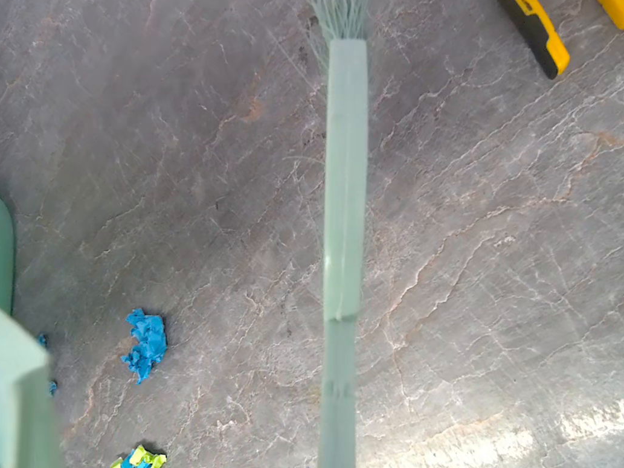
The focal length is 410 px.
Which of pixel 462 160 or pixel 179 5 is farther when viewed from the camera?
pixel 179 5

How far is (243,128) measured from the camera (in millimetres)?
331

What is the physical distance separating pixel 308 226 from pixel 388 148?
78 mm

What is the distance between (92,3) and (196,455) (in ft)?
1.306

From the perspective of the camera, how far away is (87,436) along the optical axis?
0.424 metres

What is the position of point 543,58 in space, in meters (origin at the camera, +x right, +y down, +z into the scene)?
(0.130, -0.091, 0.230)

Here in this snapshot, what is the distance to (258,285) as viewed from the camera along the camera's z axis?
0.327 metres

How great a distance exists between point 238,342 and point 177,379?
79 mm

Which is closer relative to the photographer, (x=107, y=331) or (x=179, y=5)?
(x=179, y=5)

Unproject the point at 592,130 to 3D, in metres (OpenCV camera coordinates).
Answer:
(0.159, -0.055, 0.228)

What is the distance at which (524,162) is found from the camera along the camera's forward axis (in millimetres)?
243

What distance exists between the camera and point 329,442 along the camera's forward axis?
8.6 cm

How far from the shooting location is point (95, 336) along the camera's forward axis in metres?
0.414

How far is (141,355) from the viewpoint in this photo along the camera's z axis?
1.220 feet

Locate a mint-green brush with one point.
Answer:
(345, 203)

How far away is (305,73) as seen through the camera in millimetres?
307

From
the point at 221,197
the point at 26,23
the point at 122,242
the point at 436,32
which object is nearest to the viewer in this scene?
the point at 436,32

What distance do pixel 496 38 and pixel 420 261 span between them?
13.5cm
